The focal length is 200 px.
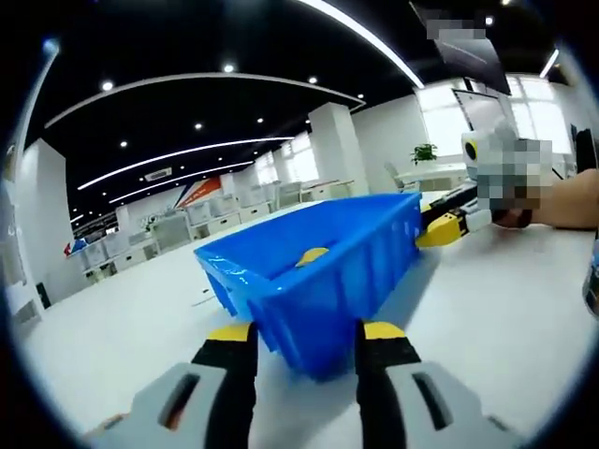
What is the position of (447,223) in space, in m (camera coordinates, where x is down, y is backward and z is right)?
(-0.005, -0.168, 0.148)

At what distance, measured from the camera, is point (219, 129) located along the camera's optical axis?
4006mm

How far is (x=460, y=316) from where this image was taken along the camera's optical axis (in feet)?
0.335

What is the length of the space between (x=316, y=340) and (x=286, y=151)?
6358 millimetres

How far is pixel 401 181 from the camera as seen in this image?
211.5 cm

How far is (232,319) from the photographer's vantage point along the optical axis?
6.91 inches

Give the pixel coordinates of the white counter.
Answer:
(487, 309)

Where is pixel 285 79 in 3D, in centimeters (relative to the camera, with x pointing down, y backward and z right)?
(-247.7, -259.3, -34.2)

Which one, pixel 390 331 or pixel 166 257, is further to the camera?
pixel 166 257

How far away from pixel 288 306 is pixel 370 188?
5270mm

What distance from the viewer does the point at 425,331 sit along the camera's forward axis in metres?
0.106

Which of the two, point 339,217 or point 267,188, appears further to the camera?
point 267,188

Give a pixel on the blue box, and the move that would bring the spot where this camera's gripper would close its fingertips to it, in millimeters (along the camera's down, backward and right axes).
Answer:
(318,271), offset (-31, 38, 8)

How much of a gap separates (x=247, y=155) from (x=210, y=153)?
4.678 feet

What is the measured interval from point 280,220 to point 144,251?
2.082 m

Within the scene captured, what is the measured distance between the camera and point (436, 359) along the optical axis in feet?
0.262

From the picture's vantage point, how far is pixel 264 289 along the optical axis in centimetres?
7.8

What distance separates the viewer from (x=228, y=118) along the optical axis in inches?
143.11

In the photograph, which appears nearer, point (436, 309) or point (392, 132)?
point (436, 309)
